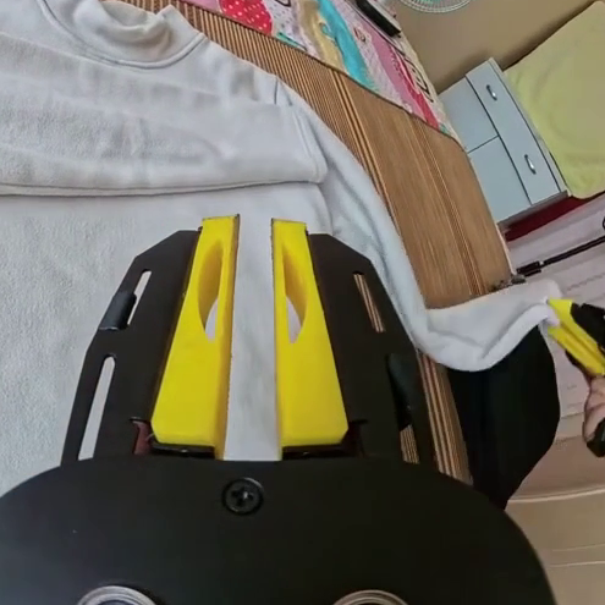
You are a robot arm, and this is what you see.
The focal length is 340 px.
relative depth the spot at (352, 182) wrt the spot at (263, 163): 8.5 cm
Distance (the spot at (33, 240), the spot at (302, 88)): 46.7 cm
distance to the spot at (302, 88) minus distance to the spot at (9, 117): 31.9 cm
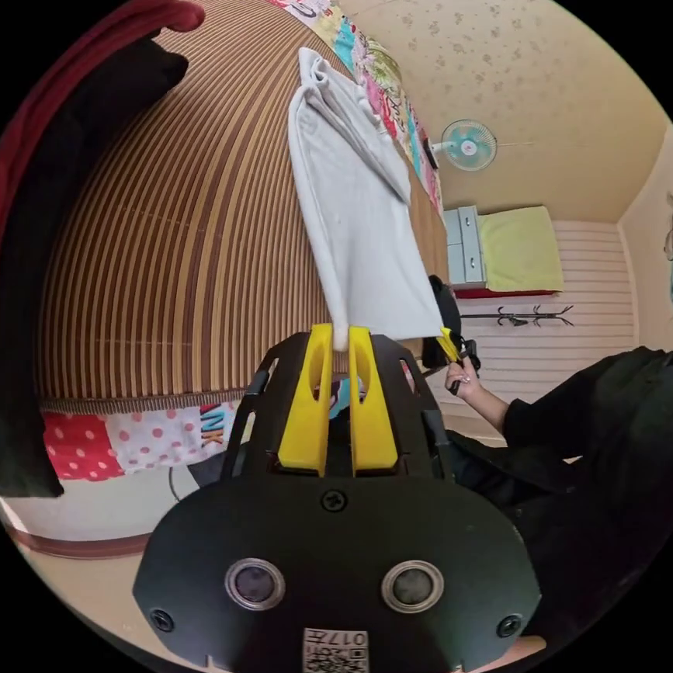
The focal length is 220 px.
relative depth the spot at (511, 324) wrt the spot at (218, 196): 195.9 cm
Distance (the spot at (196, 443), the spot at (452, 233)): 272.6 cm
distance to the spot at (452, 233) minus distance to the spot at (207, 362): 191.7 cm
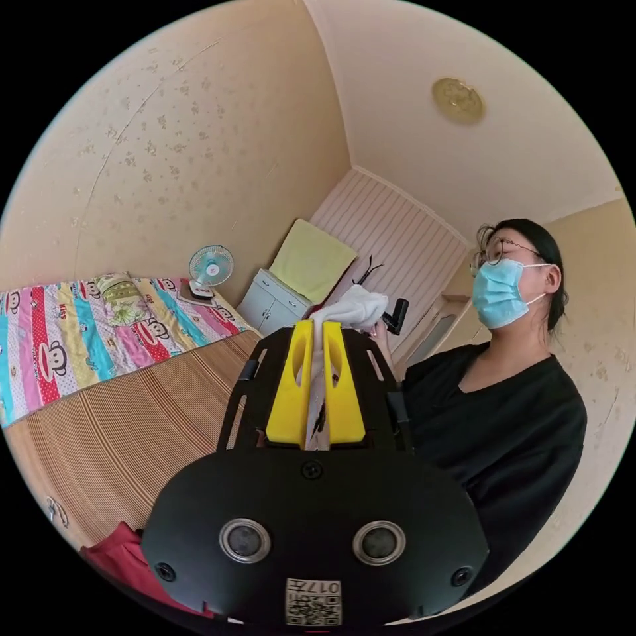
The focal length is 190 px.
relative depth the spot at (436, 241) wrt the spot at (399, 173): 43.2 cm
Distance (the spot at (403, 225), the spot at (411, 291)): 110.2 cm
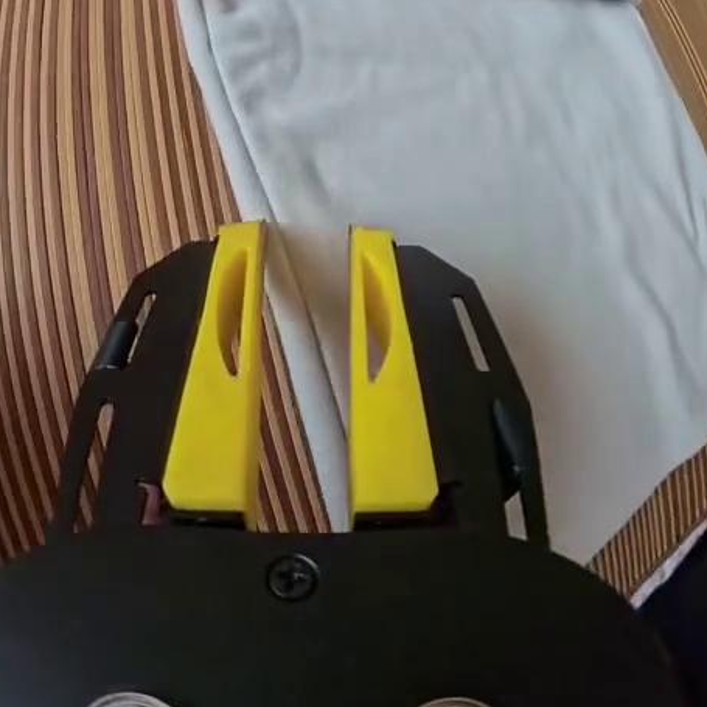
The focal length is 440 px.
Distance (the spot at (415, 146), the spot at (527, 156)): 9.4 cm
